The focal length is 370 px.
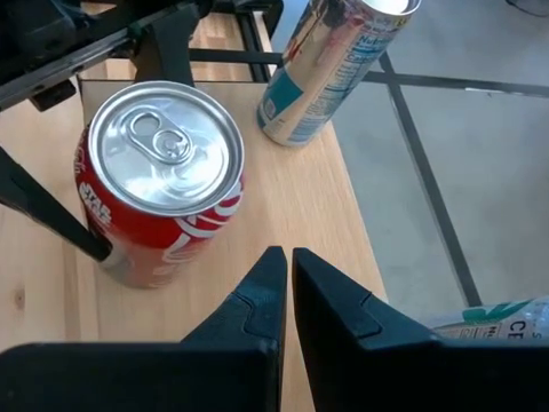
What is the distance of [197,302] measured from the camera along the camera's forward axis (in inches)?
9.18

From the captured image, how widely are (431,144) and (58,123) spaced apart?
175.9 centimetres

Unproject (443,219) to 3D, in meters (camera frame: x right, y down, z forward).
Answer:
(0.746, 0.058, 1.671)

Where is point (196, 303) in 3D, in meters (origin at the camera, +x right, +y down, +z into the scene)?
(-0.049, 0.061, 0.232)

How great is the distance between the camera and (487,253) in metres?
1.674

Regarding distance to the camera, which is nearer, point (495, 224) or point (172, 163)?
point (172, 163)

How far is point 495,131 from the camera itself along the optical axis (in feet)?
6.627

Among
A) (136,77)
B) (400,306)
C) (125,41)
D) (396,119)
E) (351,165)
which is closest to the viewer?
(125,41)

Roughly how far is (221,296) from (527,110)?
2534 millimetres

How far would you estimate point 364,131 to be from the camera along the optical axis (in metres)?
1.728

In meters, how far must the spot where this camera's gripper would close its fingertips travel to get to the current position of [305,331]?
0.025

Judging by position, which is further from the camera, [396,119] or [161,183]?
[396,119]

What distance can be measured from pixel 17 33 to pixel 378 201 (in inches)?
61.20

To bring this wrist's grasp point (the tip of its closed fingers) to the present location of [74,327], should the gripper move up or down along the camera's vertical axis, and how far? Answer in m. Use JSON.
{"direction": "down", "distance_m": 0.093}

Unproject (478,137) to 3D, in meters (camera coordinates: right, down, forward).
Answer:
(1.060, -0.354, 1.957)

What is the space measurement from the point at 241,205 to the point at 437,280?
57.96 inches

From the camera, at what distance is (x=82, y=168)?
12.5cm

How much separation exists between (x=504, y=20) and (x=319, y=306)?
3123 millimetres

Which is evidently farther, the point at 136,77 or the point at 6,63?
the point at 136,77

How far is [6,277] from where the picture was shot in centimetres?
32.7

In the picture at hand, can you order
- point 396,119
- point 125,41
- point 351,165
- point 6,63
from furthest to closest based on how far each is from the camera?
1. point 396,119
2. point 351,165
3. point 125,41
4. point 6,63

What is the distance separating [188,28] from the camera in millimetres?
176

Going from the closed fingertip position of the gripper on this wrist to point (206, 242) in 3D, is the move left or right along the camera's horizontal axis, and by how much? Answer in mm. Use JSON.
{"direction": "left", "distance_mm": 33}

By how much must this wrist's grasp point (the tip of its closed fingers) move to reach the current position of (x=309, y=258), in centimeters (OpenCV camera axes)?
(0.3, -0.4, -1.2)

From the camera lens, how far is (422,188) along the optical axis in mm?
1702

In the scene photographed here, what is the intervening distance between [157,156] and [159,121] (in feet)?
0.049

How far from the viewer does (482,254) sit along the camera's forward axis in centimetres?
166.0
